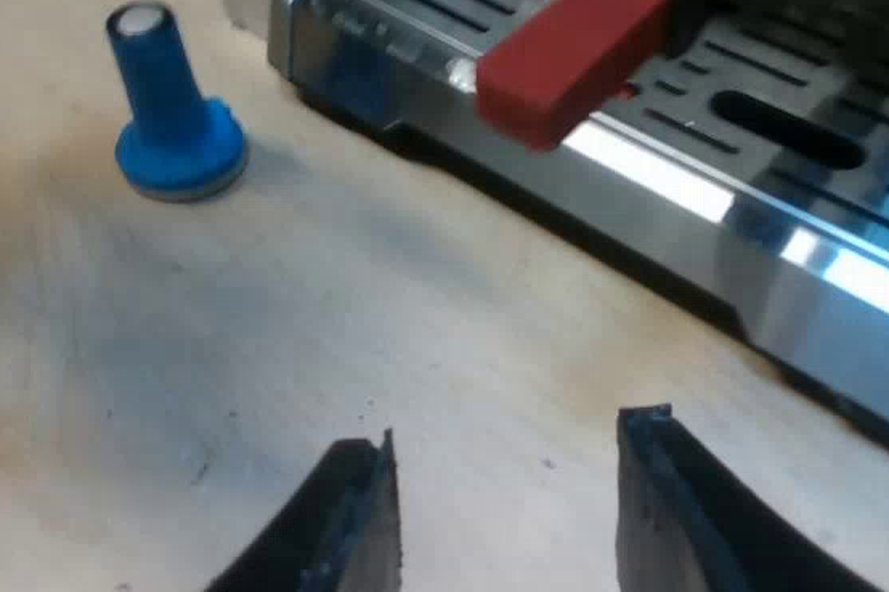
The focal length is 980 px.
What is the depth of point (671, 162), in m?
0.328
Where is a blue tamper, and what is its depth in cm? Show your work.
Pixel: (177, 117)
Edges: (106, 24), (209, 194)
Size in the image = sqrt((209 - 106)^2 + (194 - 24)^2) = 199 px
Actual size ≈ 7.4 cm
Depth = focal length * actual size / size in the image = 980 * 7.4 / 199 = 36.4 cm
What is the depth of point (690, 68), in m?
0.361
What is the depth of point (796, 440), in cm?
32.0
